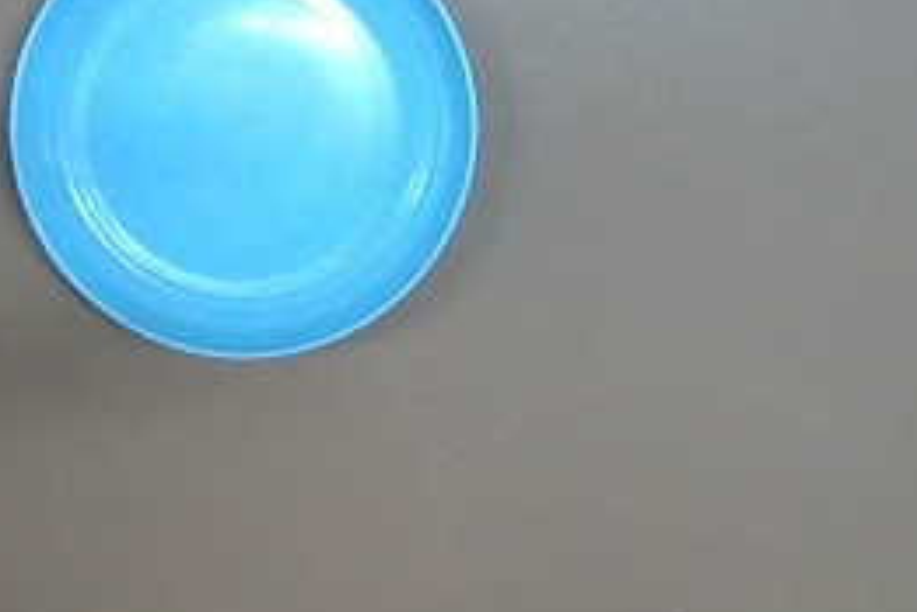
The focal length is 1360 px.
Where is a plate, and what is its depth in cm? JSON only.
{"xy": [246, 89], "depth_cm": 58.8}
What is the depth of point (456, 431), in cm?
61.4
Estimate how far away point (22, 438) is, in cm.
61.1
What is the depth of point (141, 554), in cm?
61.8
